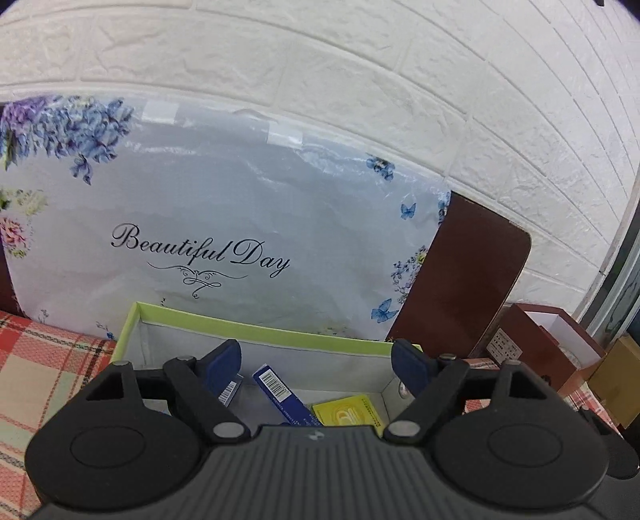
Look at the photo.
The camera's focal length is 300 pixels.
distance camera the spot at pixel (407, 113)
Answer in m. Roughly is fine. 0.25 m.
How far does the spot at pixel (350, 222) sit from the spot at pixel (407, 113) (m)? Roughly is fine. 0.13 m.
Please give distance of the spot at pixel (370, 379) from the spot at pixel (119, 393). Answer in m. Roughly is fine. 0.27 m.
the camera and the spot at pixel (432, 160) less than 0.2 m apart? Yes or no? No.
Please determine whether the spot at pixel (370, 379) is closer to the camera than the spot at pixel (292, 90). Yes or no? No.
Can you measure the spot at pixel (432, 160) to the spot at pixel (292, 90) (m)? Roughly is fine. 0.16 m.
